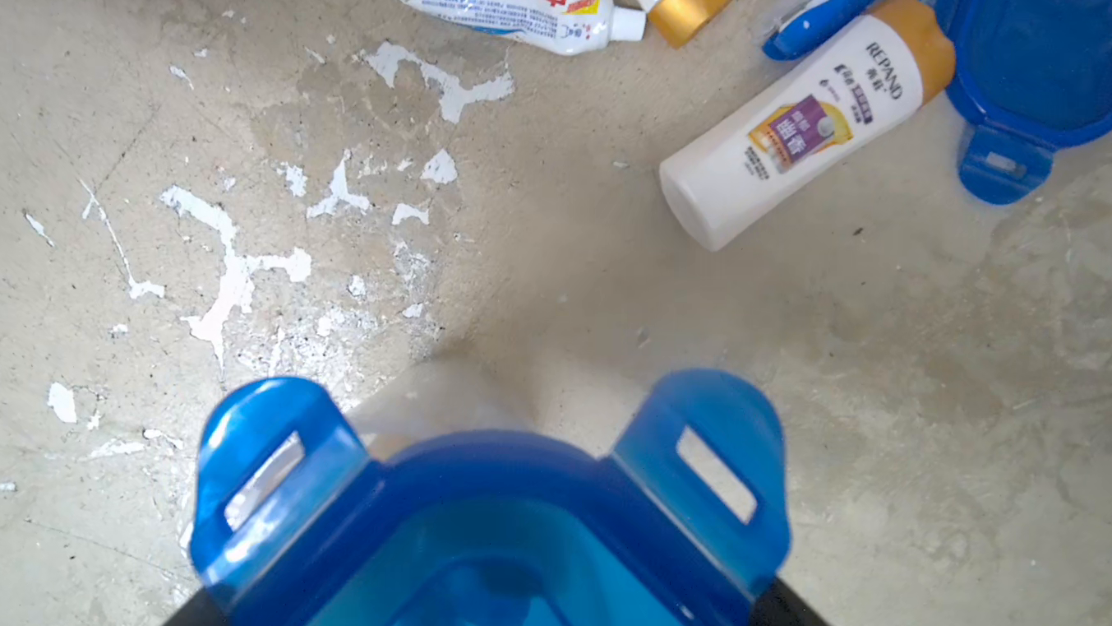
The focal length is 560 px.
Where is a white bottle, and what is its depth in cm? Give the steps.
Pixel: (887, 61)
Edge pixels: (780, 80), (839, 160)
Size in the image = √((839 - 780)² + (160 - 80)²) = 99 px
Real size ≈ 3.7 cm
Distance from the camera = focal length · real size / size in the image = 560 · 3.7 / 99 = 20.9 cm
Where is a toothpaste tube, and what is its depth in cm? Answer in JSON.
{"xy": [564, 16], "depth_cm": 23.0}
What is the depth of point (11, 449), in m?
0.245
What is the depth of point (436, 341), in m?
0.242
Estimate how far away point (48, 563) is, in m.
0.245
